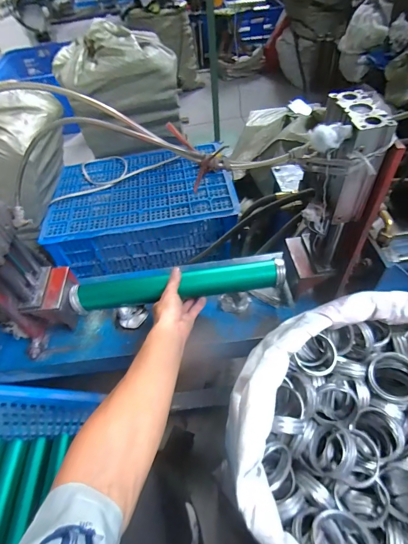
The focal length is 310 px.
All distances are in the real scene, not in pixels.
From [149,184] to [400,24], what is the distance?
1.437 m

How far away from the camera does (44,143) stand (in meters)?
0.832

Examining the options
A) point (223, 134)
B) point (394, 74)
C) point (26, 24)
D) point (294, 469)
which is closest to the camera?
point (294, 469)

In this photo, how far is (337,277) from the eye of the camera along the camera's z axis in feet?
1.691

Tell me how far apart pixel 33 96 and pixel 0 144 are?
7.82 inches

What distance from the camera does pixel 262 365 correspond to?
384mm

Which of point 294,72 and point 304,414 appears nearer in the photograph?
point 304,414

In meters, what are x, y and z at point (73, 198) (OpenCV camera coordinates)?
(-0.445, -0.251, 1.051)

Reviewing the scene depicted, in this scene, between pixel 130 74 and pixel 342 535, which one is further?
pixel 130 74

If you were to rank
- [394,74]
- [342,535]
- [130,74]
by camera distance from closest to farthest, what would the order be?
[342,535]
[130,74]
[394,74]

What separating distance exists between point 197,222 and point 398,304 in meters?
0.634

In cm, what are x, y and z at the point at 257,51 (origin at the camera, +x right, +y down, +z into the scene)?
(40.3, -167.2, 233.4)

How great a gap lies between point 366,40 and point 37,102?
1.581 meters

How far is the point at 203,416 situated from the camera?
36.09 inches

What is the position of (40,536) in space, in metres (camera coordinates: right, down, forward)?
(-0.126, 0.203, 0.237)

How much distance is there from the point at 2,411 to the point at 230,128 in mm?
1750

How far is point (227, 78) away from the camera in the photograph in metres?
2.436

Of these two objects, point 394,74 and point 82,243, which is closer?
point 82,243

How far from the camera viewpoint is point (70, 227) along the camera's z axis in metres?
0.960

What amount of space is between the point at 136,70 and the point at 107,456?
100.6 cm

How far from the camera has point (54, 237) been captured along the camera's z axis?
3.053ft

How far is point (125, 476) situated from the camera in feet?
1.021

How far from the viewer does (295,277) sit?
0.551m
